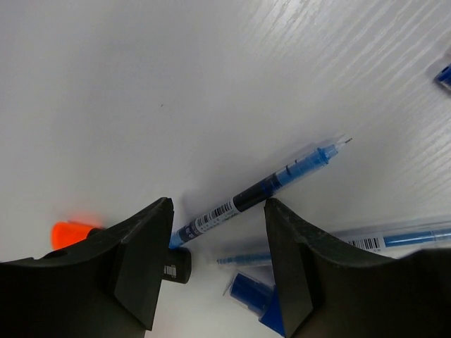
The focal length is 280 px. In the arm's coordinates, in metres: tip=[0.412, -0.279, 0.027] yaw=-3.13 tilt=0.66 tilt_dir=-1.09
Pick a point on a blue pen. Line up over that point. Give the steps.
Blue pen: at (262, 190)
Where the gripper would land: (221, 197)
Error right in the picture ≈ 0.024 m
Error up in the picture ≈ 0.009 m
Picture right, in the arm's axes = (cos(yaw), sin(yaw)) = (cos(-3.13), sin(-3.13)) = (-1.000, -0.012)
Picture up, in the arm's axes = (-sin(yaw), cos(yaw)) = (0.012, -1.000)
Move = error right × picture right + error up × picture up = 0.024 × (-1.000, -0.012) + 0.009 × (0.012, -1.000) = (-0.024, -0.009) m
Goal = tip + move = (0.412, -0.279) + (-0.024, -0.009) = (0.388, -0.288) m
Length of the move = √((-0.024)² + (-0.009)²) = 0.026 m
Lined up before the move (within 0.02 m)? 0.026 ≥ 0.02, so no
